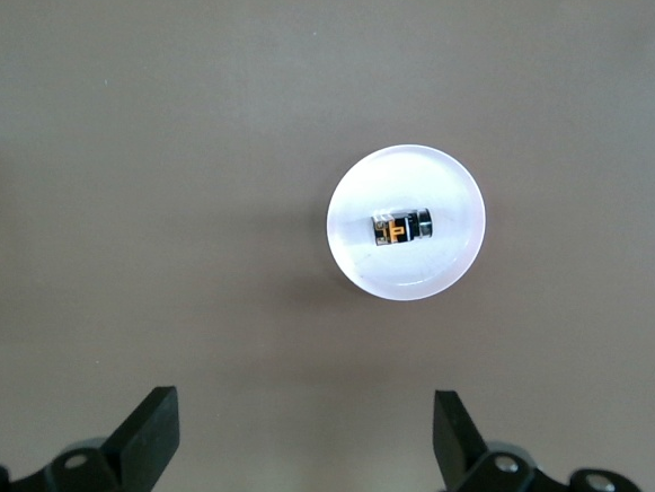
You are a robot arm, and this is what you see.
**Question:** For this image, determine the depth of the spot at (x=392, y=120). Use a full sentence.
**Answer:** Relative to the camera, the spot at (x=392, y=120) sits at a depth of 19.5 in.

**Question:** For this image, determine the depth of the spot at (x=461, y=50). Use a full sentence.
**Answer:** Relative to the camera, the spot at (x=461, y=50) sits at a depth of 18.8 in.

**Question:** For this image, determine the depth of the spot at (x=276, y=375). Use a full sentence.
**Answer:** Relative to the camera, the spot at (x=276, y=375) sits at a depth of 22.5 in.

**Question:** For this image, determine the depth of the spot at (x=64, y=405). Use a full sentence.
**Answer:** Relative to the camera, the spot at (x=64, y=405) sits at a depth of 23.2 in.

